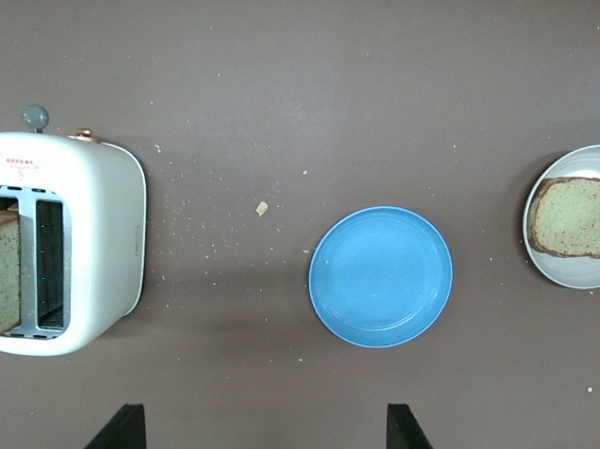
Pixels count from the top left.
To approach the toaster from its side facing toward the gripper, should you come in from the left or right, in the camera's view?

right

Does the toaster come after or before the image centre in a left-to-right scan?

before

